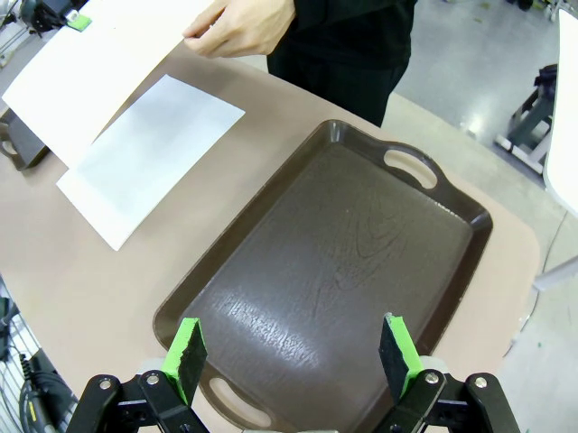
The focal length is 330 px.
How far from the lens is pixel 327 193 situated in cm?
43.5

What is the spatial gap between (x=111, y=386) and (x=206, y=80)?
57.1cm

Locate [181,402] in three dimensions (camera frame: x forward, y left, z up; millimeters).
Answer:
(78, 30, -49)

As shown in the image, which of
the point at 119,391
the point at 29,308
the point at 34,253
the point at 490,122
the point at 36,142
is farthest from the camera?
the point at 490,122

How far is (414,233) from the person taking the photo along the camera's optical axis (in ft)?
1.337

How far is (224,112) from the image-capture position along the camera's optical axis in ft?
1.658

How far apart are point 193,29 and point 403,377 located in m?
0.368

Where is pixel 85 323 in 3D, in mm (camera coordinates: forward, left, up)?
(376, 284, -134)

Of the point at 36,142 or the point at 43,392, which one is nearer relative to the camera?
the point at 43,392

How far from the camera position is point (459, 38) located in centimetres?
204.7

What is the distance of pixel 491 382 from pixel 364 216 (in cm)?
34.7

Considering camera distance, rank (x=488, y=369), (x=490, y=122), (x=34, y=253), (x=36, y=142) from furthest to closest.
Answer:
1. (x=490, y=122)
2. (x=36, y=142)
3. (x=34, y=253)
4. (x=488, y=369)

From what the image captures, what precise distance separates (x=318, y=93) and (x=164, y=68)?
360mm

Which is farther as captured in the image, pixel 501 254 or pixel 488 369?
pixel 501 254

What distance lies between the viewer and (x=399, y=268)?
389mm

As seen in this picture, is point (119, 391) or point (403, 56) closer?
point (119, 391)

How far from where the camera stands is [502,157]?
1.578 m

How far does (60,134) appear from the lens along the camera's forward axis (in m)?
0.296

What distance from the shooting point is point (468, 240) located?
400 millimetres

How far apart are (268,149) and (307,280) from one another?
0.203 m

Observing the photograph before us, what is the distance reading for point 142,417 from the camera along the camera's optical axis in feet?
0.274

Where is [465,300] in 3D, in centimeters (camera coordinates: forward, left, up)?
(37.3, -22.7, -9.6)

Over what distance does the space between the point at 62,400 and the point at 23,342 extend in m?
0.173
